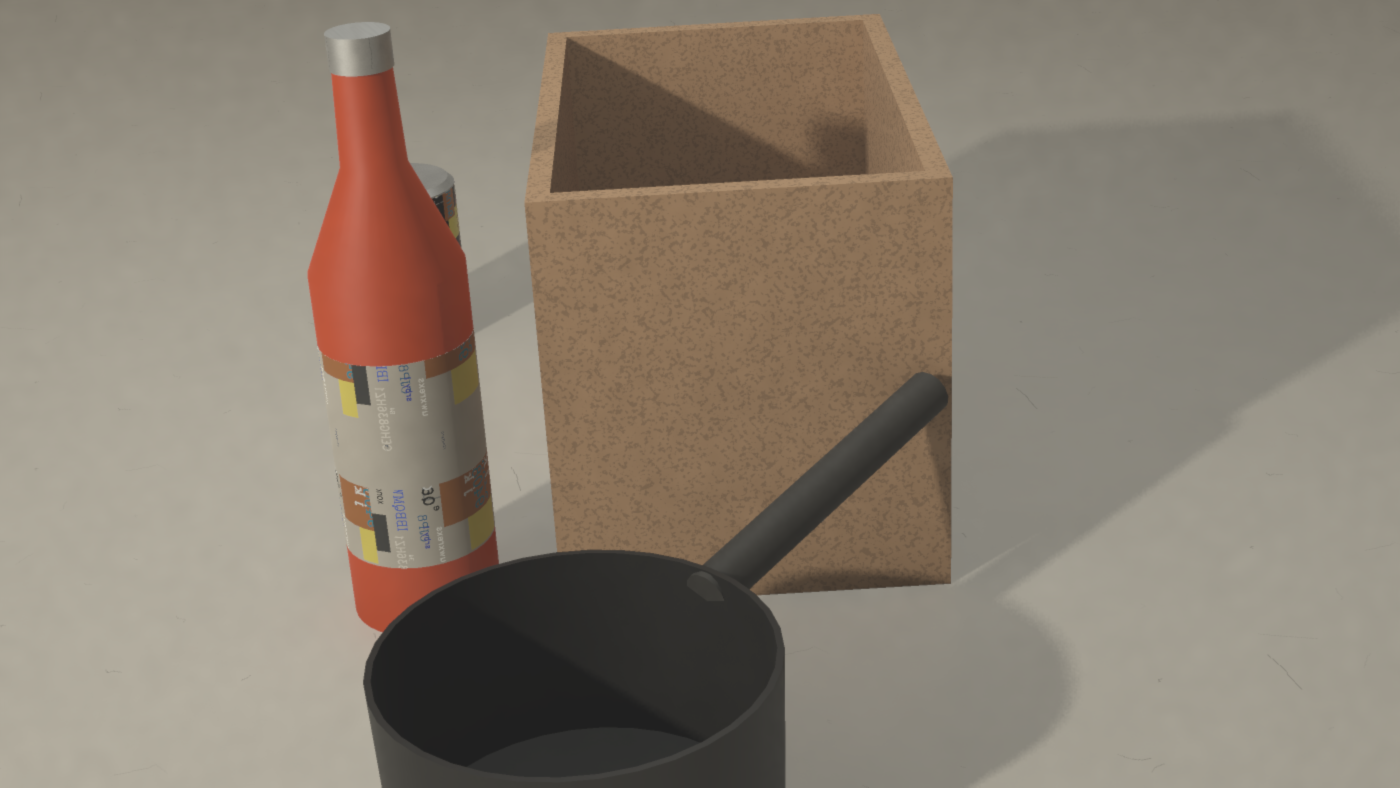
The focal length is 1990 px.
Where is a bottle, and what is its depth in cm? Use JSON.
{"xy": [396, 352], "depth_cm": 93.3}
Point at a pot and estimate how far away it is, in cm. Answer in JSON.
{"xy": [614, 653], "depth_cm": 89.6}
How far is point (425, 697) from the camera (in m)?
0.859
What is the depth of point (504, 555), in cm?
107.0
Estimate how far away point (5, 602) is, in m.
1.051
